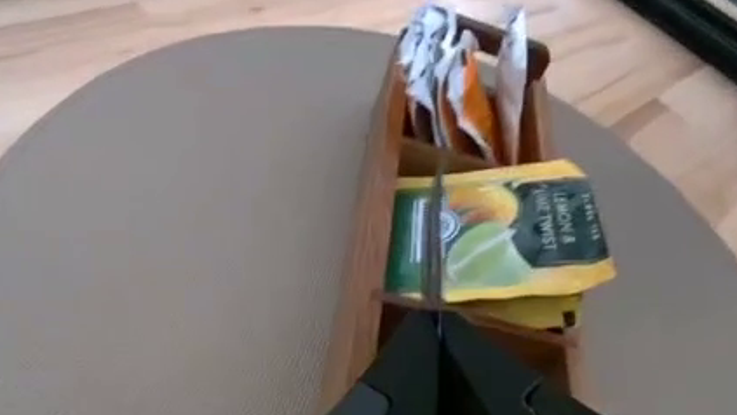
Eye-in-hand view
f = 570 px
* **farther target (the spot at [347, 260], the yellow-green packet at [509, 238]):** The spot at [347, 260]
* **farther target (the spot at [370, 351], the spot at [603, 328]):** The spot at [603, 328]
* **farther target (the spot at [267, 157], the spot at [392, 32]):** The spot at [392, 32]
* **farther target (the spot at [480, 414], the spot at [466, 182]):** The spot at [466, 182]
